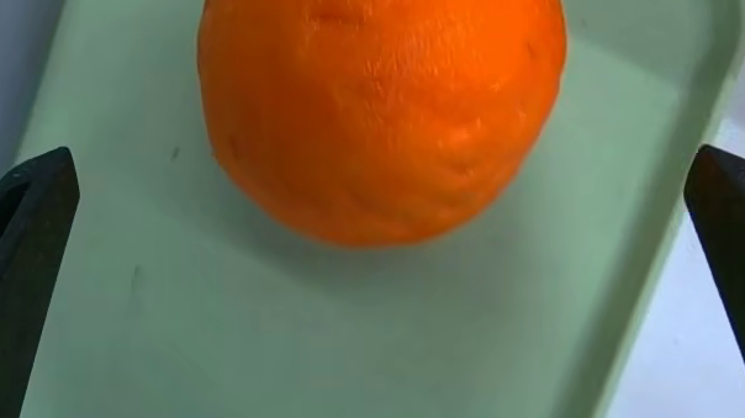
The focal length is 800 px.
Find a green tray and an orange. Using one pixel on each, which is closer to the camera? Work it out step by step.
Green tray: at (311, 413), depth: about 18.4 cm
Orange: at (382, 25), depth: about 13.1 cm
Depths: 13.1 < 18.4
Closer: orange
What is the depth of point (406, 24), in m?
0.131
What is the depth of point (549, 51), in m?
0.142
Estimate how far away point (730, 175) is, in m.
0.107
